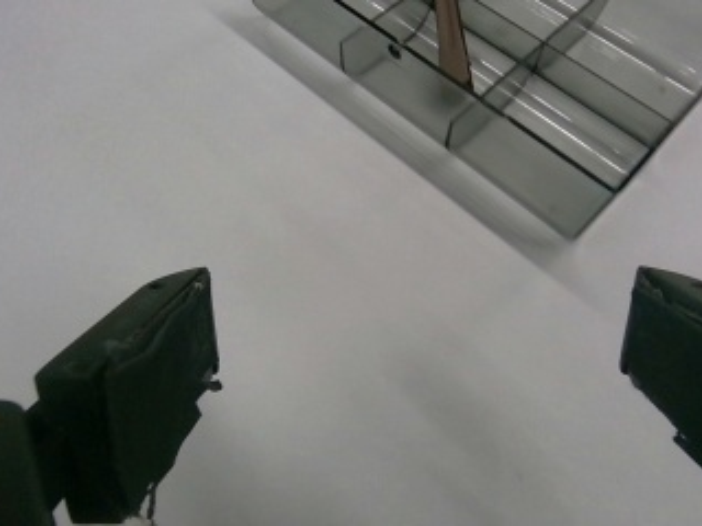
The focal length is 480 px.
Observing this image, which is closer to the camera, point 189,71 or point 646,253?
point 646,253

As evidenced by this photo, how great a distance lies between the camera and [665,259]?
0.18 metres

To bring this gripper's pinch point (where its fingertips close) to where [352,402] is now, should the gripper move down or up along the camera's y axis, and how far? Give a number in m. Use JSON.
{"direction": "down", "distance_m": 0.041}

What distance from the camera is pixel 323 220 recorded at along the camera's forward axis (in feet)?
0.62

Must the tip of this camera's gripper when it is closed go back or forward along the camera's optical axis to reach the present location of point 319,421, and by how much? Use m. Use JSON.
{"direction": "forward", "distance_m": 0.047}

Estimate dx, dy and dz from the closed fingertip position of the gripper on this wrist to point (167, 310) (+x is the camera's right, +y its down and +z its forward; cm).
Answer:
(-4.5, 0.1, -3.4)

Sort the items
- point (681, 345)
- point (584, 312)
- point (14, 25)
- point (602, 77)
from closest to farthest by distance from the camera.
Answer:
1. point (681, 345)
2. point (584, 312)
3. point (602, 77)
4. point (14, 25)

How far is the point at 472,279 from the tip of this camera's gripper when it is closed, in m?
0.07

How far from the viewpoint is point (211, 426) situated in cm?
15.9

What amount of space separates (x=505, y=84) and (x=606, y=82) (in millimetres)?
52

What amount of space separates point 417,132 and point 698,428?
16.1cm

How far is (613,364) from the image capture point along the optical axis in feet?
0.54

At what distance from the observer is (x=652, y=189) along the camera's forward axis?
19.2cm

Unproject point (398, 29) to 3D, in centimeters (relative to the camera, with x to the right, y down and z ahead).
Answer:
(2.2, -10.9, 22.1)

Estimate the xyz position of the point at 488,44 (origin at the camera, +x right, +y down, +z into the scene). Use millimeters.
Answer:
(64, -102, 219)

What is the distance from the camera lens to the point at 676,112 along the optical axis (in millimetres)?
209

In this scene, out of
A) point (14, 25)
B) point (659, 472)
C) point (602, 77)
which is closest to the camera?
point (659, 472)

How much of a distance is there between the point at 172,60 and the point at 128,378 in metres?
0.20

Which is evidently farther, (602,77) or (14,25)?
(14,25)

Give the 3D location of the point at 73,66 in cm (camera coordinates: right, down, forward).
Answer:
(-12.8, -9.1, 22.6)

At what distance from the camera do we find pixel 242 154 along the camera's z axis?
0.20m

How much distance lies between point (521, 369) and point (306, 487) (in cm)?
8.2

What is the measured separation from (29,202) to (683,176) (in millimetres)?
270

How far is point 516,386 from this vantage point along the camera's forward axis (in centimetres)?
16.1

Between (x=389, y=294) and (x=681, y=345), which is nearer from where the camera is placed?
(x=681, y=345)

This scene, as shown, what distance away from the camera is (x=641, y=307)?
0.274 feet

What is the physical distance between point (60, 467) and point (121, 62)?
0.703 ft
